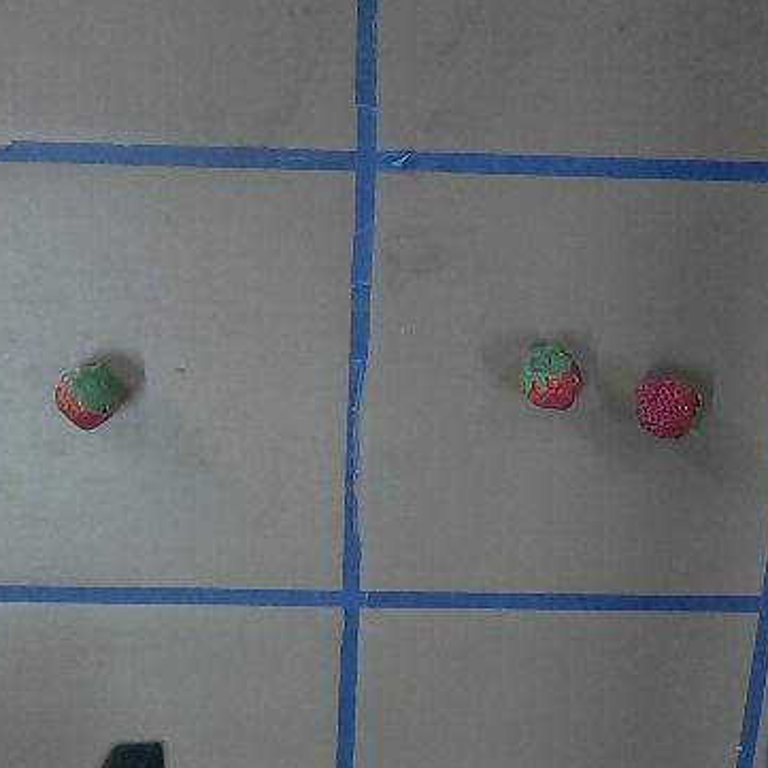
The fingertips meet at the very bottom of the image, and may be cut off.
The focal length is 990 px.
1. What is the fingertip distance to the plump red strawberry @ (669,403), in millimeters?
372
